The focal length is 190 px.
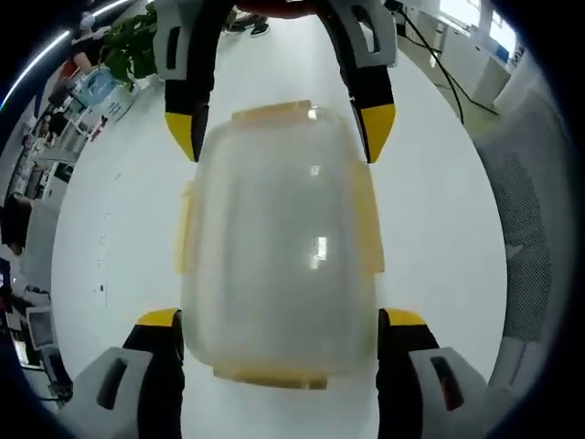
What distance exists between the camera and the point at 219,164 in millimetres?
209

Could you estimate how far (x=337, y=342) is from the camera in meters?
0.137

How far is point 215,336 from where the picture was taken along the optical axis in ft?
0.500

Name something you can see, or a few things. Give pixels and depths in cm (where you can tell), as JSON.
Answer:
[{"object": "green plant", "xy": [128, 50]}, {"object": "clear plastic food container", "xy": [279, 238]}, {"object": "grey mesh chair", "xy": [539, 247]}, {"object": "white table", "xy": [439, 210], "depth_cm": 15.4}]

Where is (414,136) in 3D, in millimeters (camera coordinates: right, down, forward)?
(154, -103, 184)

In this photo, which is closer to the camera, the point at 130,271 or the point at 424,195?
the point at 424,195

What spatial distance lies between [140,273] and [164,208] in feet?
0.301

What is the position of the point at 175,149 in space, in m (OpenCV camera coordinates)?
(-0.168, -0.106, 0.237)

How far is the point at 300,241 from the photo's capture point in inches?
6.62

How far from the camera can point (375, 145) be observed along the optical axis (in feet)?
0.342

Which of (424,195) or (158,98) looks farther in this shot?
(158,98)

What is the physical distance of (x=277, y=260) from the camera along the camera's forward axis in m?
0.167

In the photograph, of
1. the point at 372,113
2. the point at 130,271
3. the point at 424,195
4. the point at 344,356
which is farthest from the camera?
the point at 130,271

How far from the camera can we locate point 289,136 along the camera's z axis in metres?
0.206

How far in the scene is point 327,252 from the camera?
0.162 m

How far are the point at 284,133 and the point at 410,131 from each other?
0.520ft

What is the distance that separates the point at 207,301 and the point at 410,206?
0.217 metres

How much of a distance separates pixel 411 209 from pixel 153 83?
29.33 inches
